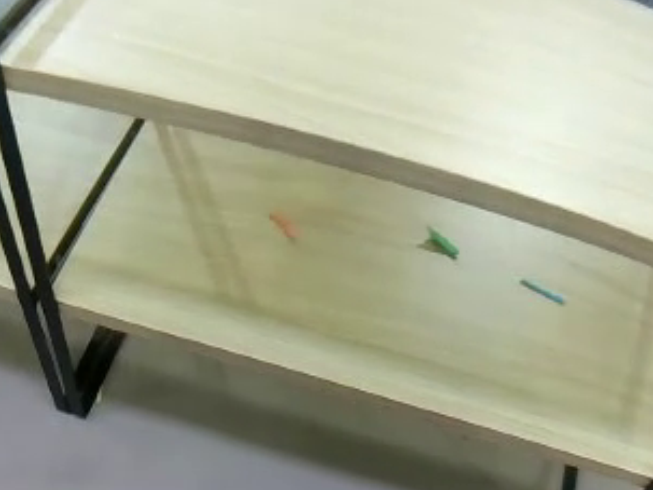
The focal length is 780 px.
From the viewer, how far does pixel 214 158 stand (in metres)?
0.549

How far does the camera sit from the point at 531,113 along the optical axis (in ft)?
1.115

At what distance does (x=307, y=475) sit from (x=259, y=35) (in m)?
0.357

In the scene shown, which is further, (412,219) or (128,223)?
(412,219)

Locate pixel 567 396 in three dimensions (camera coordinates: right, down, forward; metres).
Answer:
(0.152, 0.090, 0.465)

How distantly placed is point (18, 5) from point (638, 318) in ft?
1.412

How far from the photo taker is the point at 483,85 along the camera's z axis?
0.347m

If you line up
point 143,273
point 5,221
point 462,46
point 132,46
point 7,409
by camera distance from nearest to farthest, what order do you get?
point 132,46 → point 462,46 → point 5,221 → point 143,273 → point 7,409

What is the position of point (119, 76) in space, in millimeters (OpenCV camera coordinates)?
(-85, -72, 315)

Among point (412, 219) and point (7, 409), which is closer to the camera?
point (412, 219)

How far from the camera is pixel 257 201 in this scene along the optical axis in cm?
52.7

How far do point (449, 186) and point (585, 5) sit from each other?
0.179m

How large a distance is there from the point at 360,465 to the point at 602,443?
208mm

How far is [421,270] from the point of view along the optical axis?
50.7cm

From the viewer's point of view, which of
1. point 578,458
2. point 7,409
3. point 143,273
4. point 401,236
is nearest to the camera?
point 578,458

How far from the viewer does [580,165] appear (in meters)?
0.324

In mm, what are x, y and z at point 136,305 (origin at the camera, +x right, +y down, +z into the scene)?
(-114, 36, 459)

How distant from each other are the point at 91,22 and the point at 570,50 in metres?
0.233

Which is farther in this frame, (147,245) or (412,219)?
(412,219)

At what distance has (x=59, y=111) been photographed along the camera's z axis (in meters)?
0.564

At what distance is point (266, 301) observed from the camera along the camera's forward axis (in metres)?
0.474

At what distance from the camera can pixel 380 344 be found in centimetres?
46.6

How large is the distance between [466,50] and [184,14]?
5.22 inches
